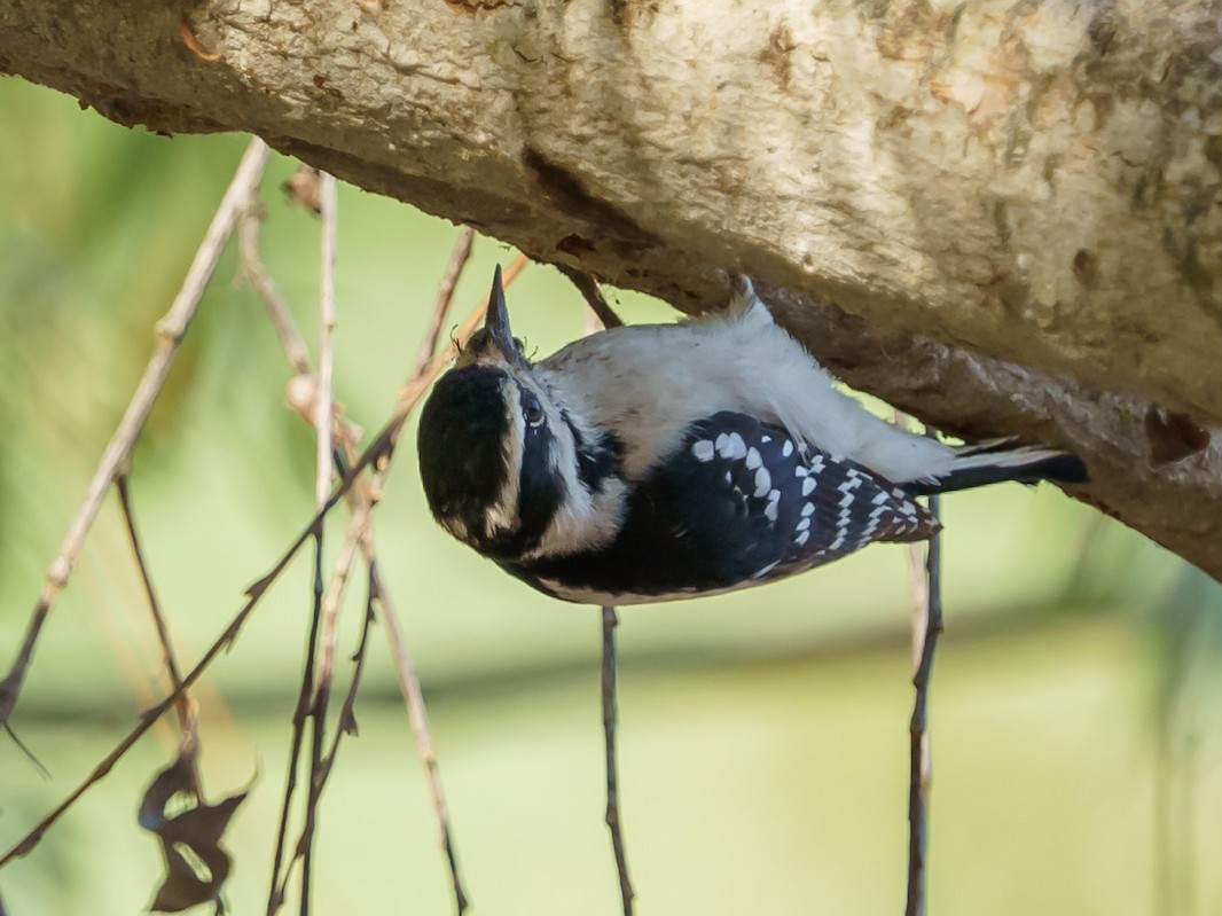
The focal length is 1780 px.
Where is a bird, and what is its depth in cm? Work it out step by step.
Pixel: (681, 460)
Endpoints: (417, 448), (1082, 476)
Apparent size = √((1082 − 417)² + (476 − 448)²) = 666 px
True size ≈ 14.5 cm
Distance from the camera = focal length × true size ÷ apparent size = 1780 × 14.5 ÷ 666 = 38.8 cm
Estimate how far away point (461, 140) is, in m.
0.306
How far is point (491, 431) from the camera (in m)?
0.353
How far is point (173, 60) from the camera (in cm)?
31.9
